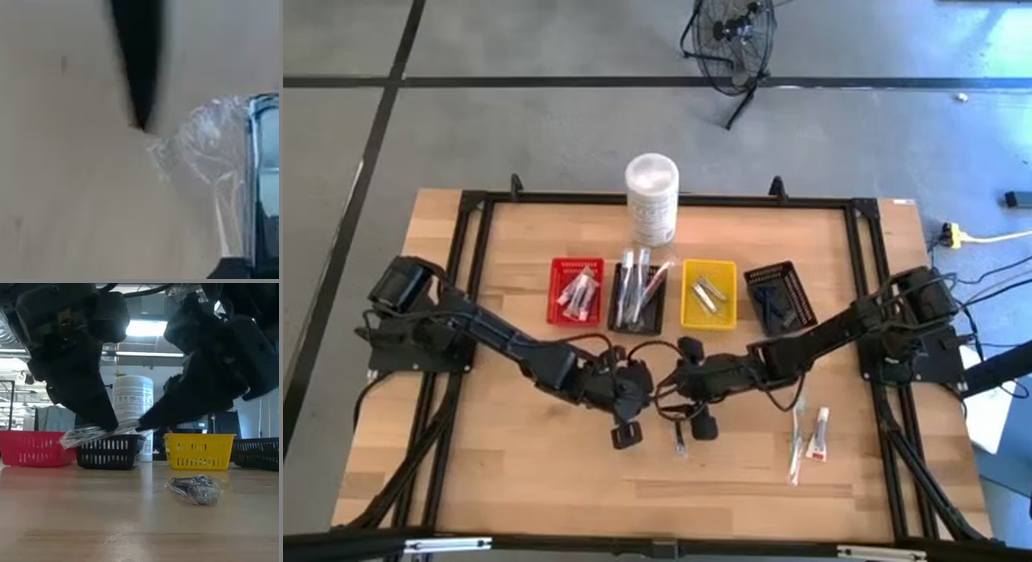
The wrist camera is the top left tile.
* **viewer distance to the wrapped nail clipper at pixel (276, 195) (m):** 0.100
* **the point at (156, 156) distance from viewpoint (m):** 0.166
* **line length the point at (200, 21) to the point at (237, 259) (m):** 0.095
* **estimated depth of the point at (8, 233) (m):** 0.159
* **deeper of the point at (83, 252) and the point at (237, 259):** point at (83, 252)
